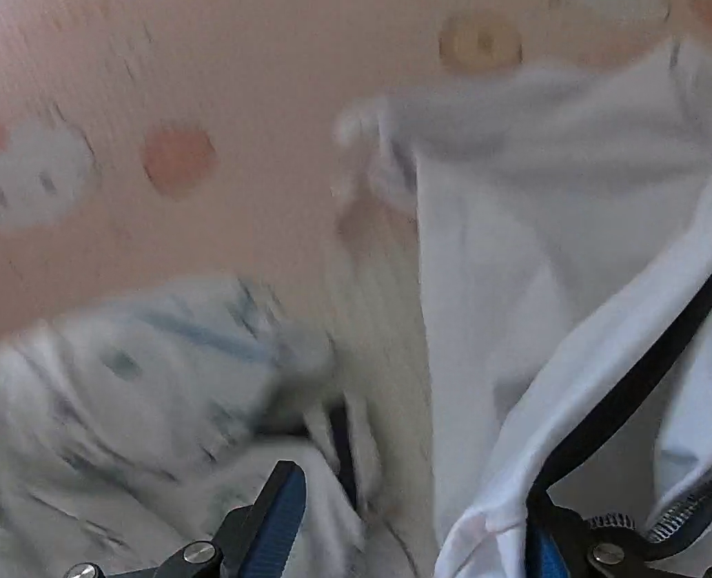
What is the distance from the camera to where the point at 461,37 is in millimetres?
296

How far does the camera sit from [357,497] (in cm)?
15.3

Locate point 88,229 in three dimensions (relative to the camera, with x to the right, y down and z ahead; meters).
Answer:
(-0.250, -0.064, 0.338)

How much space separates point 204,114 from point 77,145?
0.451 feet

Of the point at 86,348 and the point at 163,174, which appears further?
the point at 163,174

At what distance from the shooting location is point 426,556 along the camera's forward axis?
13.7cm

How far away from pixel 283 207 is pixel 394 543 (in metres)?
0.218

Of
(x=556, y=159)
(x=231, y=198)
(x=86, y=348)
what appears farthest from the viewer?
(x=231, y=198)

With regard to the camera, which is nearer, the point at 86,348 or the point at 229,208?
the point at 86,348

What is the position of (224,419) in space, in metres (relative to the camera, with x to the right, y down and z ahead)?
(-0.058, 0.055, 0.172)

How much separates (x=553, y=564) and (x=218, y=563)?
6.7 cm

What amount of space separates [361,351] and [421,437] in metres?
0.053

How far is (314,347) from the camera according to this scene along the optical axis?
0.654 feet

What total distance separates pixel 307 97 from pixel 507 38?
16.9cm

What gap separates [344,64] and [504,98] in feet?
0.438

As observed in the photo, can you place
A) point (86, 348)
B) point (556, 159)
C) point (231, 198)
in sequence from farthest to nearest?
1. point (231, 198)
2. point (556, 159)
3. point (86, 348)

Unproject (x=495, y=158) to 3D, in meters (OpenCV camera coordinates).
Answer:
(0.080, -0.079, 0.233)

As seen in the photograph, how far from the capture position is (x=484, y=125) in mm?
242

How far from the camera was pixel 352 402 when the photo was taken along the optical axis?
184 millimetres

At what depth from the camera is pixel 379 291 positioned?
0.223 metres

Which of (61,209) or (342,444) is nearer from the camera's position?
(342,444)

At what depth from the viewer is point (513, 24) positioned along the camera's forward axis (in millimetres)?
291

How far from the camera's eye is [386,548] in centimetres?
14.1
